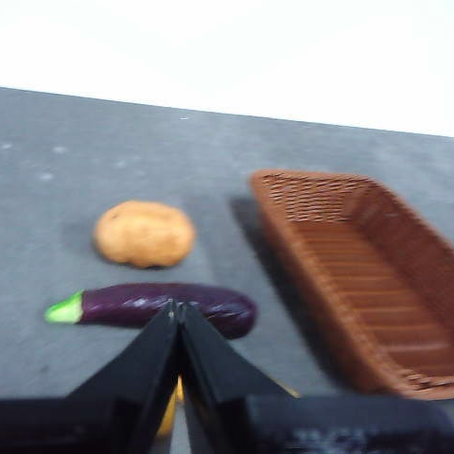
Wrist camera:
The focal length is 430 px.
If the robot turned its wrist camera as little as possible so that the eggplant just slipped out of view, would it turn right or left?
[a] left [b] right
[b] right
To drag the basket seen at [386, 288] toward the middle of the image, which side of it do you hold, left or right?
[a] left [b] right
[a] left
